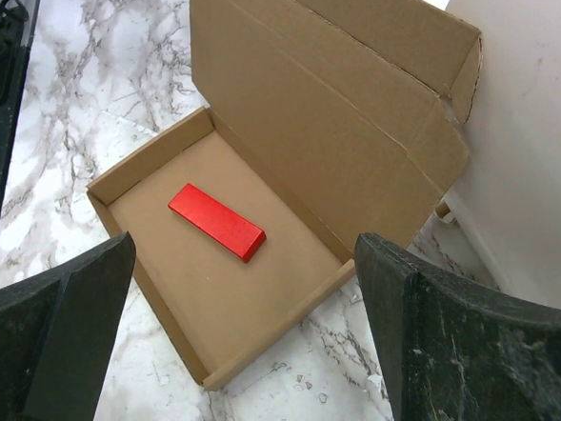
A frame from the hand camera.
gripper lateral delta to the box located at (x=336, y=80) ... right by 5 cm
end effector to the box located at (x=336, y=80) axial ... 10 cm
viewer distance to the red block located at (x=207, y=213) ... 31 cm
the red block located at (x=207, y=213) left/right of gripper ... left
